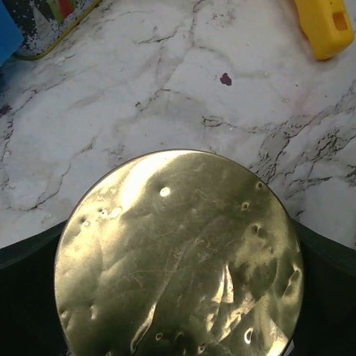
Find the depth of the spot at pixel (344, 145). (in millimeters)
183
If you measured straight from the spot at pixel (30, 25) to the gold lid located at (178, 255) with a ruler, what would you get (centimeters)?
15.6
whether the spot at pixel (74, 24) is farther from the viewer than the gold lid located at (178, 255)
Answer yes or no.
Yes.
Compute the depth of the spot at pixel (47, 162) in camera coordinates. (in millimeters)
168
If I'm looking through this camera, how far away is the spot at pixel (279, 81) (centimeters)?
19.4
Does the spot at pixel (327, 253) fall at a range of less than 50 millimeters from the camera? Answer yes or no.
No.
